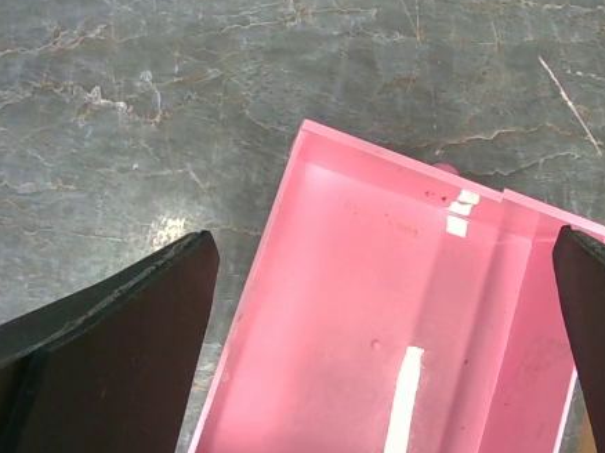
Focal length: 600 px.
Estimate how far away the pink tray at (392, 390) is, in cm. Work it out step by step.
Physical span ≈ 16.0 cm
Opposite edges: (238, 308), (564, 419)
Span in the image = √((564 − 238)² + (419 − 308)²) = 344 px
Distance = focal length × physical span ÷ span in the image = 600 × 16.0 ÷ 344 = 27.9 cm
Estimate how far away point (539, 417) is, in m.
0.274
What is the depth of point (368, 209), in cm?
31.4
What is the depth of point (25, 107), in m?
0.284
